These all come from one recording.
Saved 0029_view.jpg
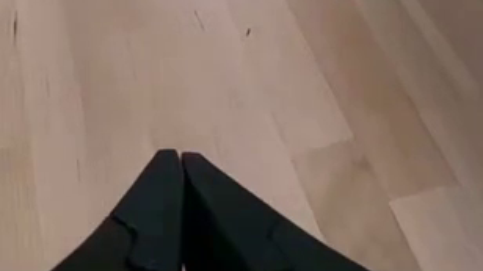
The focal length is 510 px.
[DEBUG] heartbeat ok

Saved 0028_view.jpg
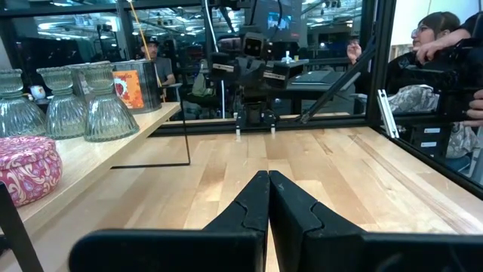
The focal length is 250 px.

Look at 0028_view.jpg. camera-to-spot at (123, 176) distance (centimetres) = 53.3
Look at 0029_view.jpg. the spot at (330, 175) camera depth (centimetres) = 36.9
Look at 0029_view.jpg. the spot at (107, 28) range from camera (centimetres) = 43.3
